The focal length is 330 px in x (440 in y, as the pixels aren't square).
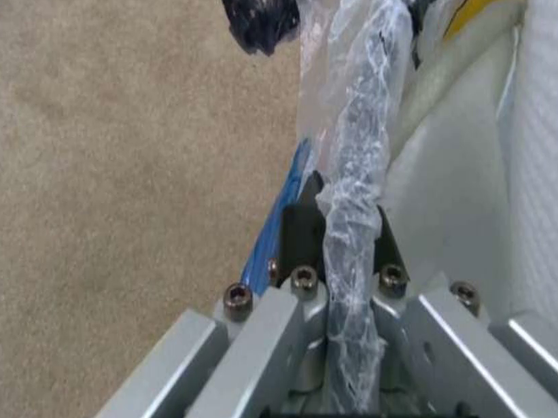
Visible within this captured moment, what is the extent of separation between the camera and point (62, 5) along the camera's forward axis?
0.523 meters

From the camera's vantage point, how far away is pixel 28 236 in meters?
0.379

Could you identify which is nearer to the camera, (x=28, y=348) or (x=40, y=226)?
(x=28, y=348)

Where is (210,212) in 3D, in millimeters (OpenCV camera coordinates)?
(-86, 3, 426)

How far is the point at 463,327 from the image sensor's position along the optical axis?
2.88 inches

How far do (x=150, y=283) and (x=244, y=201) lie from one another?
0.441 ft

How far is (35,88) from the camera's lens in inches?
18.02

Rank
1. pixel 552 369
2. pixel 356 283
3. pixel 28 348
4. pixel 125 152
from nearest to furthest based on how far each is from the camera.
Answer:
pixel 552 369
pixel 356 283
pixel 28 348
pixel 125 152

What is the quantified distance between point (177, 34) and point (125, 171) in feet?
0.683

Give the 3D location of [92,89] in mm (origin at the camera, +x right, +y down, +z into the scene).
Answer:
(-258, -125, 469)

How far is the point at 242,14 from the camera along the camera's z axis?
0.491 feet

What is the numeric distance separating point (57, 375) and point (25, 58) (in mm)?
344

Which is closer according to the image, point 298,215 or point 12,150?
point 298,215

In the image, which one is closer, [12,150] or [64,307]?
[64,307]

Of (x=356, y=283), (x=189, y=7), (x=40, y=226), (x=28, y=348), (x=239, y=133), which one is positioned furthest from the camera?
(x=189, y=7)

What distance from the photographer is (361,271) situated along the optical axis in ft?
0.314

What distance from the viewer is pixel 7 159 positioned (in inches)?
16.20

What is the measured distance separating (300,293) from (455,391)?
0.138ft

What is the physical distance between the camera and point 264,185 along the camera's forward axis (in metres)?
0.453

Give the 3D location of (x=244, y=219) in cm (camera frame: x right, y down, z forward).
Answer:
(-4.3, 1.0, 42.9)

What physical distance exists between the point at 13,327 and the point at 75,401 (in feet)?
0.285

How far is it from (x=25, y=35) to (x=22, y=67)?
5.1 cm

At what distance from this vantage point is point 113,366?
13.43 inches
